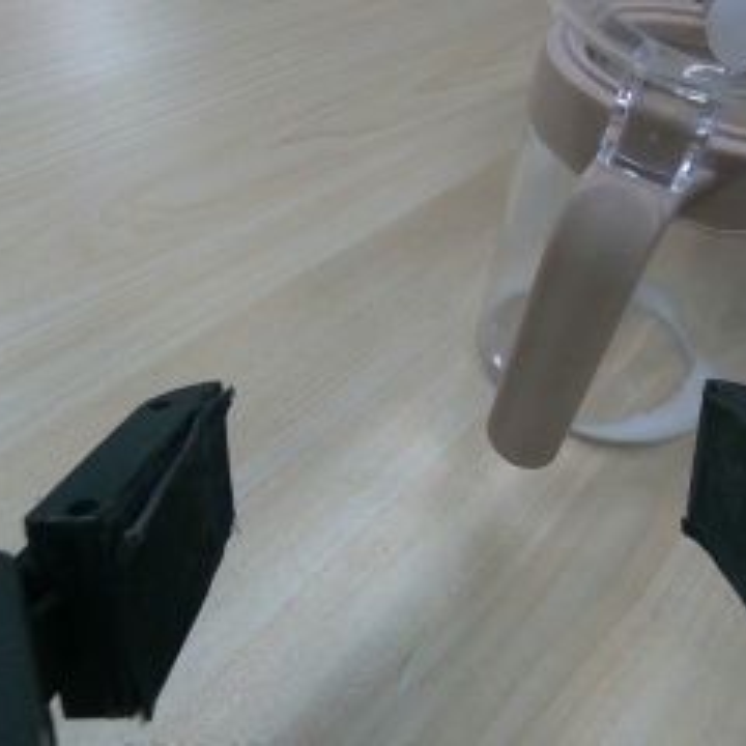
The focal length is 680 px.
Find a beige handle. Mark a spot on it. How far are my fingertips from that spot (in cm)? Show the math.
Where the fingertips would meet: pixel (467, 418), depth ≈ 11.4 cm
Beige handle: pixel (617, 212), depth ≈ 11.9 cm
Forward = object depth − fingertip depth = 11.9 − 11.4 = 0.5 cm
Right of the fingertips ≈ 2.7 cm
Down from the fingertips ≈ -3.6 cm
Distance = √(forward² + right² + down²) = √(0.5² + 2.7² + (-3.6)²) = 4.5 cm
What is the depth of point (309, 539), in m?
0.165
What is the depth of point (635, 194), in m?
0.118
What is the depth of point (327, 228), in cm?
24.9
